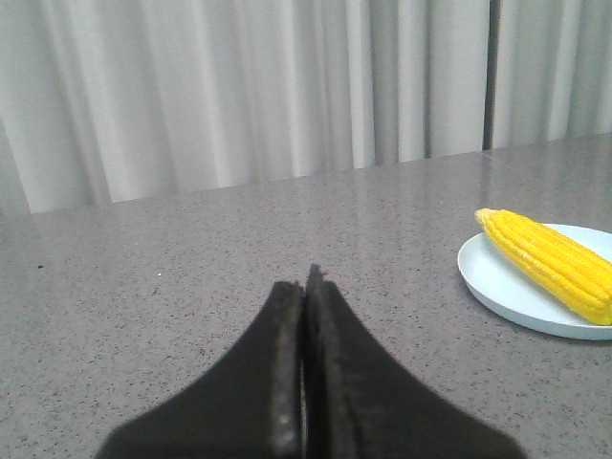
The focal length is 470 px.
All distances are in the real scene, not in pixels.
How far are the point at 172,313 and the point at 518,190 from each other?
1.624 ft

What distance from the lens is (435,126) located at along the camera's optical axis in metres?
0.856

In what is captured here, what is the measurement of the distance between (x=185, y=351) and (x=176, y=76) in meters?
0.485

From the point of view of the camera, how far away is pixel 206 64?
28.66 inches

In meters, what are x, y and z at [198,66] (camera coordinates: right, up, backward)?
(-0.169, 0.221, -0.733)

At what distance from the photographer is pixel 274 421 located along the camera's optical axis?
0.205 feet

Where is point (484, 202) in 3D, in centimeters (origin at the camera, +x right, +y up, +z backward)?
(24.1, 0.8, -64.0)

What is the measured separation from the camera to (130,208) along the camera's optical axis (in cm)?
74.7

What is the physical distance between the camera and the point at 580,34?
2.725 ft

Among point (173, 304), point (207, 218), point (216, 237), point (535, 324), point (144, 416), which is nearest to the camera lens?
point (144, 416)

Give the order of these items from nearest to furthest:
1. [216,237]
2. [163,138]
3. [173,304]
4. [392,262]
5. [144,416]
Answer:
1. [144,416]
2. [173,304]
3. [392,262]
4. [216,237]
5. [163,138]

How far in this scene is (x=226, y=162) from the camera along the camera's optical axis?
0.789m

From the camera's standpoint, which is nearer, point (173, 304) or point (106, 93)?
point (173, 304)

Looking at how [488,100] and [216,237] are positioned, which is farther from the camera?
[488,100]

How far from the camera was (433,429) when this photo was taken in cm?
6.2

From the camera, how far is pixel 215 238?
2.012ft

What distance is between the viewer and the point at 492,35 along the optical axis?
0.804m

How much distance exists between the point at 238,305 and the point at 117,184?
420 mm

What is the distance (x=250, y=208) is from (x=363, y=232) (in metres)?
0.195

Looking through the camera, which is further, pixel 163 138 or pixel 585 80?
pixel 585 80

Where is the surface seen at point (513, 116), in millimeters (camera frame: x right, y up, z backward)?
(378, 169, -865)

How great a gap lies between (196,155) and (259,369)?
0.746 meters

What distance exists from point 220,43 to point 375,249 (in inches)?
16.33
